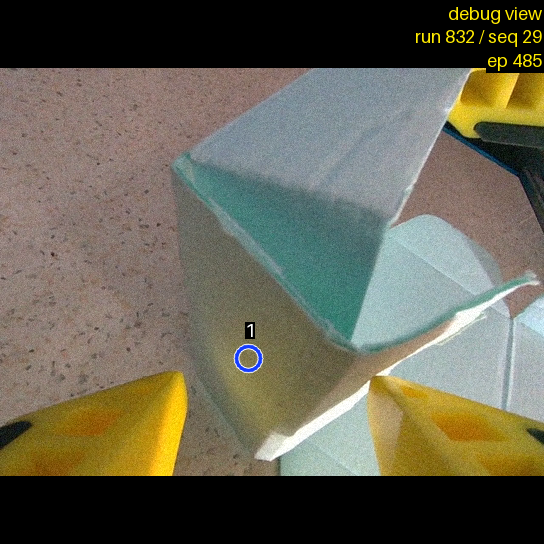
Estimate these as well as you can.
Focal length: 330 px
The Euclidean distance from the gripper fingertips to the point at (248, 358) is two centimetres.
